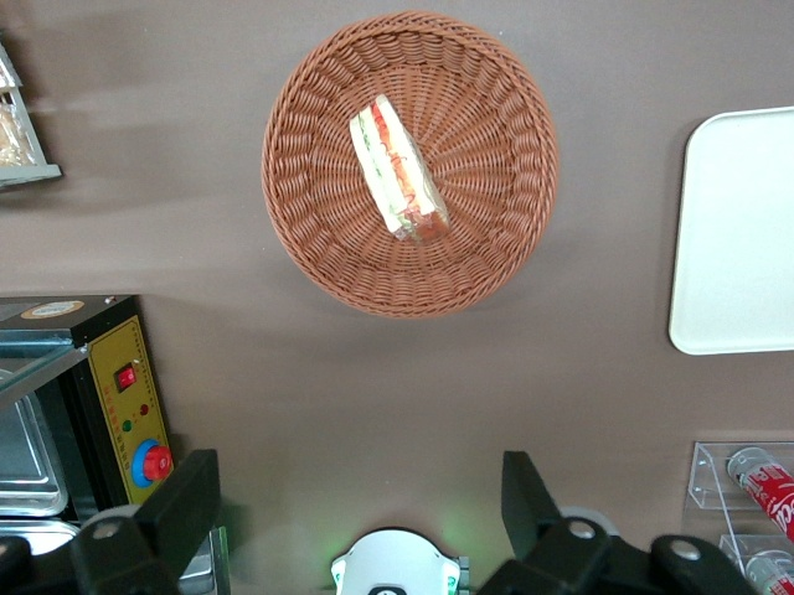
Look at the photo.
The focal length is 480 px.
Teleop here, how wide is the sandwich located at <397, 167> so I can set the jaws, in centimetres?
Something like 5.5 centimetres.
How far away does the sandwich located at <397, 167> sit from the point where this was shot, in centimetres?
Maybe 43.4 centimetres.
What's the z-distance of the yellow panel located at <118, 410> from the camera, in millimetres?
567 millimetres.
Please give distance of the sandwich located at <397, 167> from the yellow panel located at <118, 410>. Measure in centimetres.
I'd say 43.6 centimetres.
